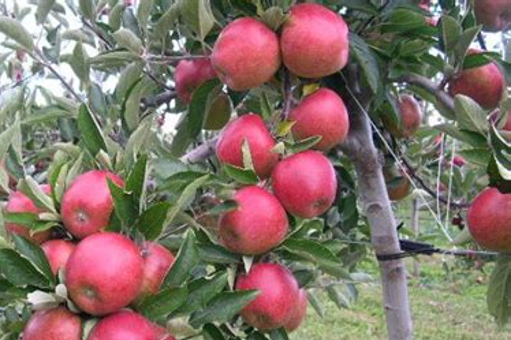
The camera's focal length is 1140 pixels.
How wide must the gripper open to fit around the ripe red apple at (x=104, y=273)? 7.8 cm.
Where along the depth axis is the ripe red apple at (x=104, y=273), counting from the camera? 102.9 cm.
